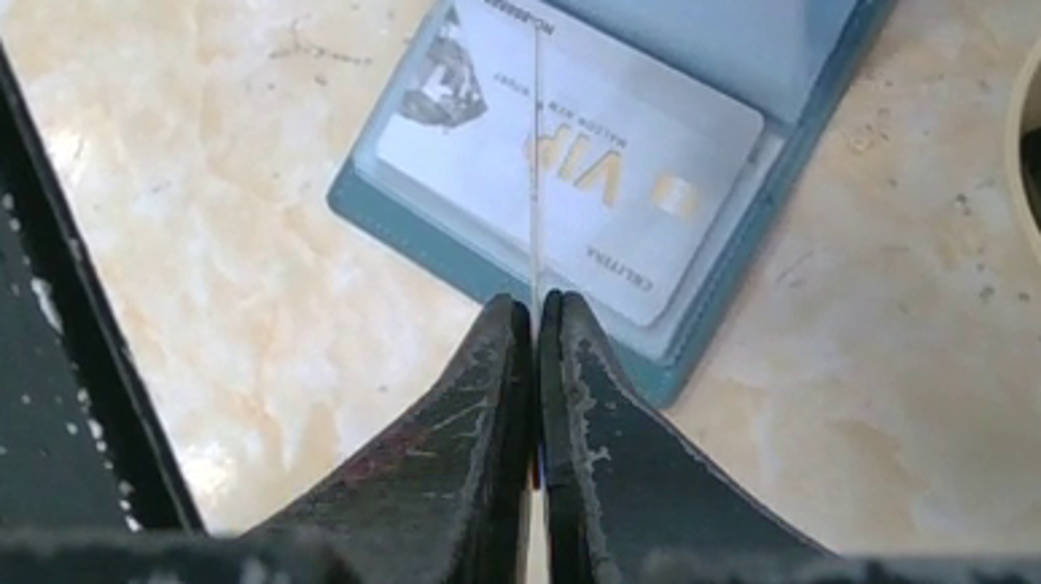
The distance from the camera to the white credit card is 28 cm.
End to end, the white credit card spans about 8 cm.
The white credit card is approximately 6 cm in width.
